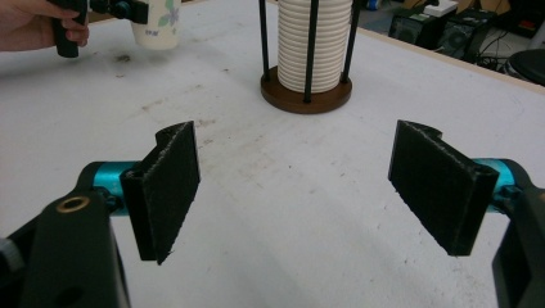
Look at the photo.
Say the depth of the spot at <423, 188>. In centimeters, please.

Approximately 9.3 centimeters.

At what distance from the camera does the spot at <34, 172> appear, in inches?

I'd estimate 9.4 inches.

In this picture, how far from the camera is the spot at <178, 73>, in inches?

The depth is 14.4 inches.

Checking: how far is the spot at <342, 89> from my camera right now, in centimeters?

It's roughly 31.5 centimeters from the lens.

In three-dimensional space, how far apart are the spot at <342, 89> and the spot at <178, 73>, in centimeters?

It's about 21.1 centimeters.

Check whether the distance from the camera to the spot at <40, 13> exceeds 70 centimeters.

No

